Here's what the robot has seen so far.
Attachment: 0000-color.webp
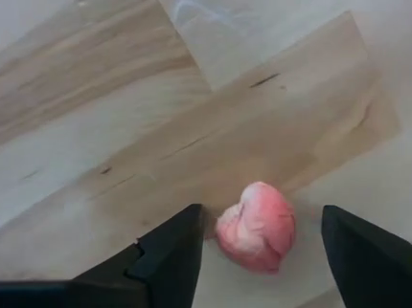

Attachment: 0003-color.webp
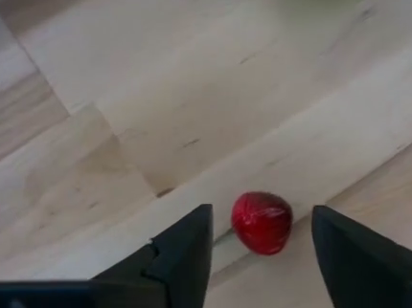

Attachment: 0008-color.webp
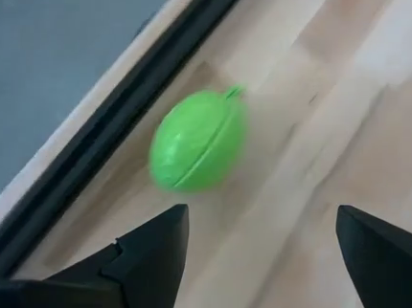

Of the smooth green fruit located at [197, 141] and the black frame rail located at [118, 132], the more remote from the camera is the black frame rail.
